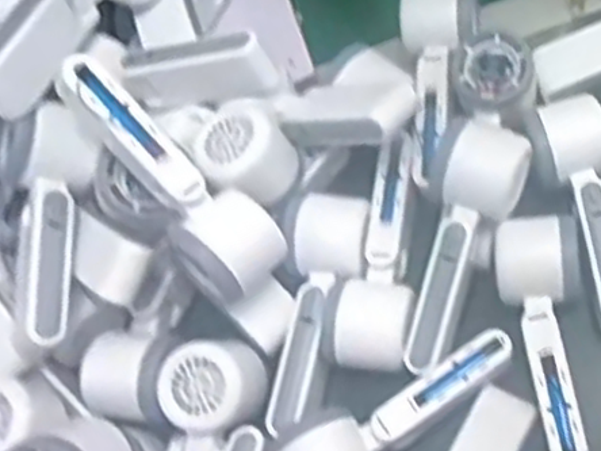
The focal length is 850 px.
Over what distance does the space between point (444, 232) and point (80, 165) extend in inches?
9.66

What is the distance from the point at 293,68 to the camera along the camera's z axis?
0.666 m

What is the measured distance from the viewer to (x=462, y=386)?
20.52 inches

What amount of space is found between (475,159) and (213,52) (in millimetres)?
185

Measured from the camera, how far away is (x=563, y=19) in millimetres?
641

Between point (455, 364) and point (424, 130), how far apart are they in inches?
6.56

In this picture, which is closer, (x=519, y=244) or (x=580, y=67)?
(x=519, y=244)

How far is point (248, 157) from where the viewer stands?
0.567 meters

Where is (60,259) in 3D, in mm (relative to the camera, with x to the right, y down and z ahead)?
(-146, 23, 579)

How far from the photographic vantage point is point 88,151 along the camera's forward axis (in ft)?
1.981

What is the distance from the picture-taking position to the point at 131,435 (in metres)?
0.577

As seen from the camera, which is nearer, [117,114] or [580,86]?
[117,114]

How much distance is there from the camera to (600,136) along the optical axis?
55.2 cm

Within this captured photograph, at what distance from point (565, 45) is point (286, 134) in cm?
21.8

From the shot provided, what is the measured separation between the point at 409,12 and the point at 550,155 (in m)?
0.156

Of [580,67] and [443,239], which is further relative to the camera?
[580,67]

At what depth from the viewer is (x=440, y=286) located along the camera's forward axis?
0.538 metres

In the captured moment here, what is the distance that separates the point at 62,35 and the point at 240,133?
12.9 centimetres

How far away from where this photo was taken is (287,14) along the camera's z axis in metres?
0.693

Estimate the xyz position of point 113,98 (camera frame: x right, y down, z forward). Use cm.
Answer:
(-10.4, -7.3, 53.0)

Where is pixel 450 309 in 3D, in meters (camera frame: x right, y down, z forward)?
(0.097, 0.054, 0.539)
